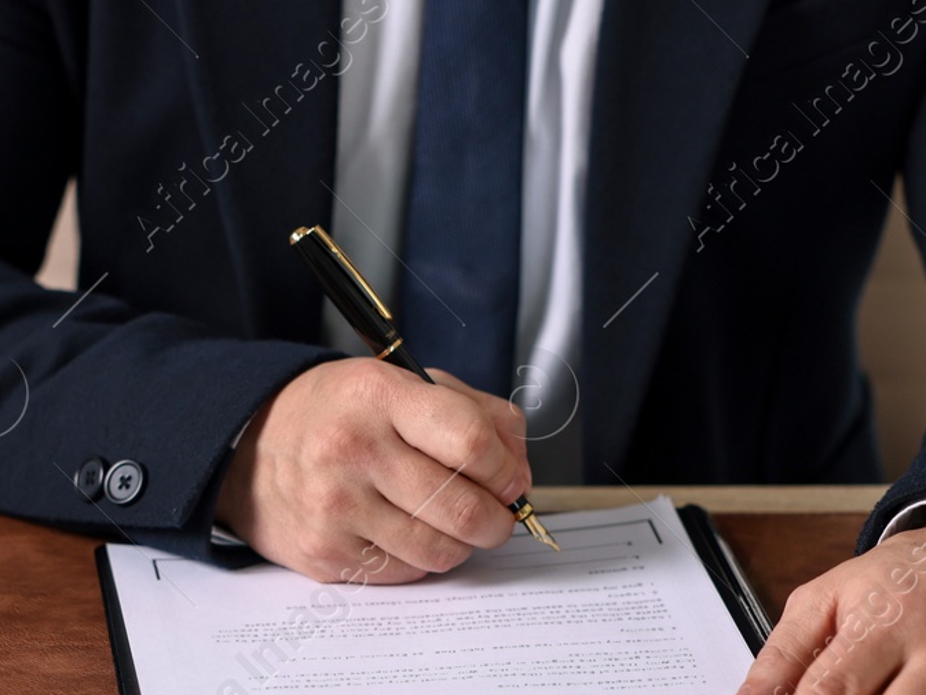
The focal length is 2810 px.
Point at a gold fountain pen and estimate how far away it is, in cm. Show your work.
Position in the image: (374, 324)
Edge pixels: (300, 231), (557, 551)
Apparent size = √((557 − 300)² + (551 − 231)²) = 410 px
Actual size ≈ 15.5 cm
Distance from the camera = focal length × actual size / apparent size = 2810 × 15.5 / 410 = 106.2 cm
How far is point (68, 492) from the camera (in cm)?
105.4
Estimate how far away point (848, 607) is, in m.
0.93
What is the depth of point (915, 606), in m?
0.93
